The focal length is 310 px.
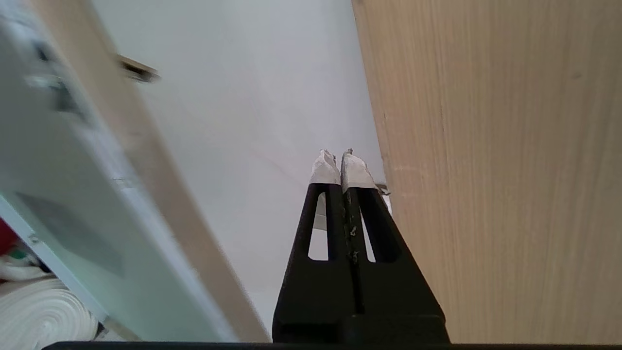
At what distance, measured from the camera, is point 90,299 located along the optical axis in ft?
2.027

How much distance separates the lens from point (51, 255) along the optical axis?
0.571 metres

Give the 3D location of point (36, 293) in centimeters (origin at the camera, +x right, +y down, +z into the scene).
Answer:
(-52.8, 22.3, 59.1)

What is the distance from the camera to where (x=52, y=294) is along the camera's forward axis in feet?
1.991

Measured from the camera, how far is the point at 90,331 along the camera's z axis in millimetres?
651

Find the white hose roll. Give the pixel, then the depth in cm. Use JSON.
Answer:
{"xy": [39, 311], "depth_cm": 58.7}

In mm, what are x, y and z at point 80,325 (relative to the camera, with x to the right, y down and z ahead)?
(-478, 306, 637)

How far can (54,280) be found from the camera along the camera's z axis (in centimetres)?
62.7

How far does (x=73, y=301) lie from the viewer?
634 mm

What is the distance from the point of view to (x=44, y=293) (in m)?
0.600

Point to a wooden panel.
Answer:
[500,169]

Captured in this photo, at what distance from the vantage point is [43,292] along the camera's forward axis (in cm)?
59.8
